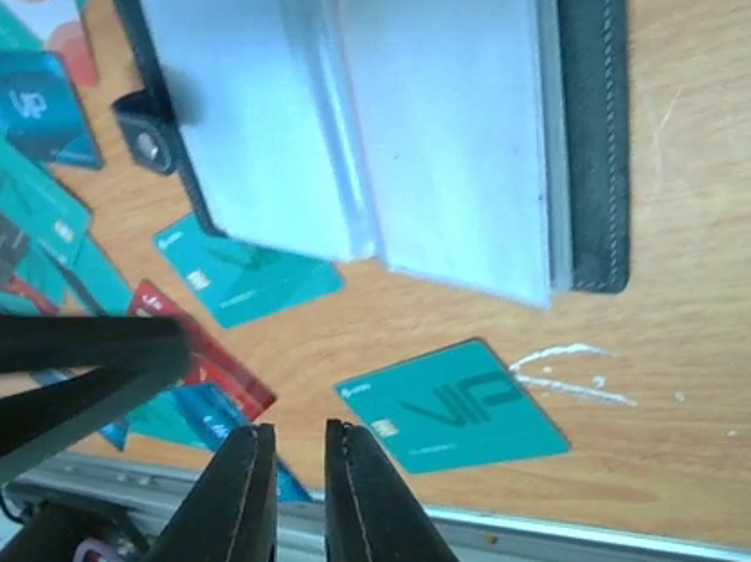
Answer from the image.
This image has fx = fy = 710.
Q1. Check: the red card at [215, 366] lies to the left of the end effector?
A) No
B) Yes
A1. B

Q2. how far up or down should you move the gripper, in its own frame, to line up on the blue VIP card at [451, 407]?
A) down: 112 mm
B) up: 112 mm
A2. A

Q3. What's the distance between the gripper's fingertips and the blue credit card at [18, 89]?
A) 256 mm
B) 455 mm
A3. A

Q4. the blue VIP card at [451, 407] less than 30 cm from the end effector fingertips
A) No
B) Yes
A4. B

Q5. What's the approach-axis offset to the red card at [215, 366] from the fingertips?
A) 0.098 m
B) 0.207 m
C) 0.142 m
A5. B

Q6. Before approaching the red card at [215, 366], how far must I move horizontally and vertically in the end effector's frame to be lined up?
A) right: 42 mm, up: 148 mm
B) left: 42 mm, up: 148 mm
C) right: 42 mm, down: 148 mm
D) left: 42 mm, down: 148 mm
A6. D

